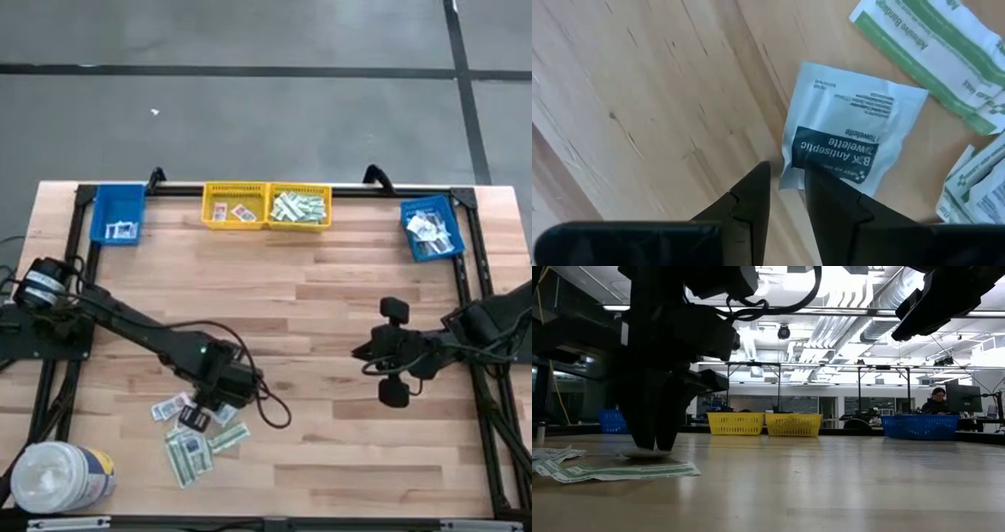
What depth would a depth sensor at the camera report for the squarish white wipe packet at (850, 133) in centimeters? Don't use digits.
eleven centimetres
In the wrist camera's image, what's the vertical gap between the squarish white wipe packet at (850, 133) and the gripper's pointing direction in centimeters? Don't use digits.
two centimetres up
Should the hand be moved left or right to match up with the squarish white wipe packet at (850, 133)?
right
